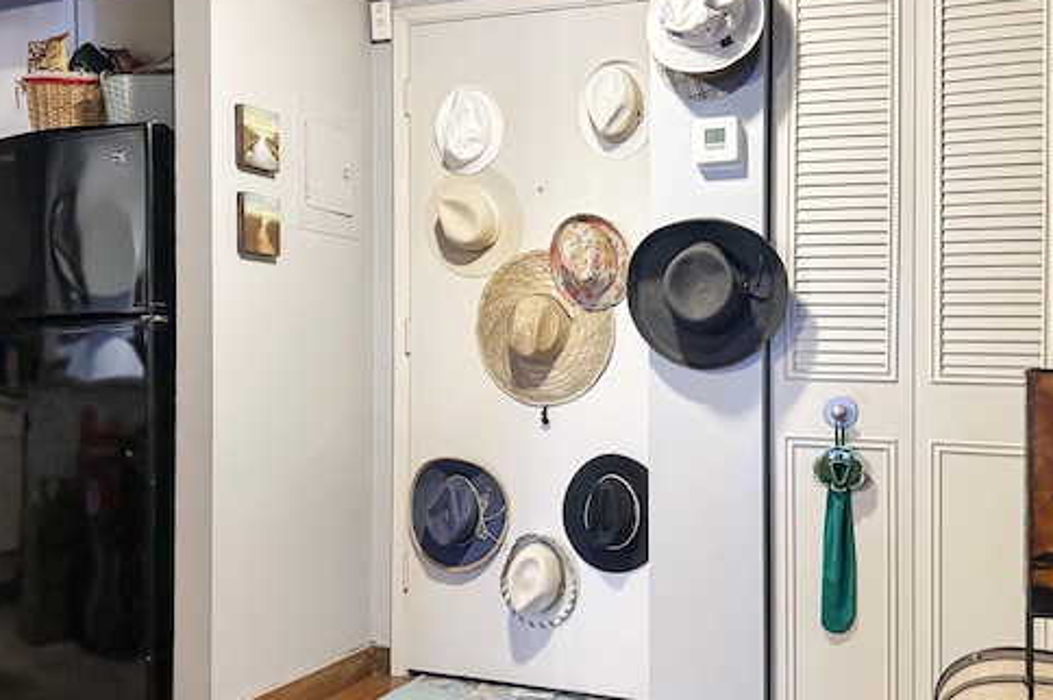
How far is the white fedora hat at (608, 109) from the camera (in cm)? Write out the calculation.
Edges: (612, 60), (613, 158)
Physical size: about 30.2 cm
Size in the image = sqrt((613 - 612)^2 + (158 - 60)^2) = 98 px
Focal length: about 1070 px
Depth = focal length * physical size / size in the image = 1070 * 30.2 / 98 = 329.7 cm
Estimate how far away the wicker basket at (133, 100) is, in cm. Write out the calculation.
Edges: (103, 100), (174, 100)
Physical size: about 20.6 cm
Size in the image = 174 - 103 = 71 px
Depth = focal length * physical size / size in the image = 1070 * 20.6 / 71 = 310.5 cm
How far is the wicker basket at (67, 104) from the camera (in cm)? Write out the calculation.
Edges: (24, 101), (103, 101)
Physical size: about 23.7 cm
Size in the image = 103 - 24 = 79 px
Depth = focal length * physical size / size in the image = 1070 * 23.7 / 79 = 321.0 cm
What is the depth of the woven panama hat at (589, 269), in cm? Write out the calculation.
Edges: (589, 213), (589, 312)
Physical size: about 30.9 cm
Size in the image = 312 - 213 = 99 px
Depth = focal length * physical size / size in the image = 1070 * 30.9 / 99 = 334.0 cm
